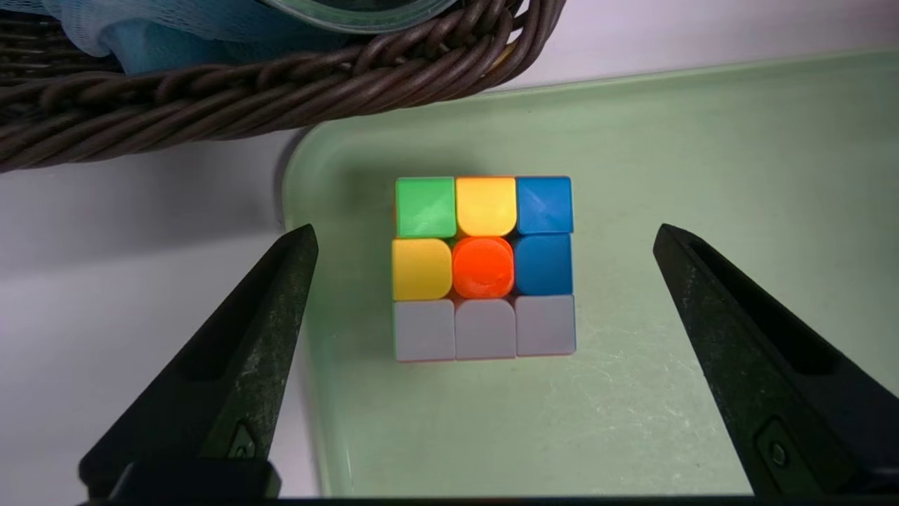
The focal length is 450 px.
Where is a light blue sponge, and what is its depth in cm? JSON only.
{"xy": [141, 35], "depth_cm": 12.3}
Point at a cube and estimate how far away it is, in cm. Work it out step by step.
Position in the image: (484, 267)
Endpoints: (452, 268), (514, 268)
Apparent size = 514 - 452 = 62 px
Real size ≈ 1.9 cm
Distance from the camera = focal length * real size / apparent size = 450 * 1.9 / 62 = 13.8 cm
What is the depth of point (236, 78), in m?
0.103
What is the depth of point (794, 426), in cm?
7.1
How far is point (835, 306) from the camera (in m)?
0.206
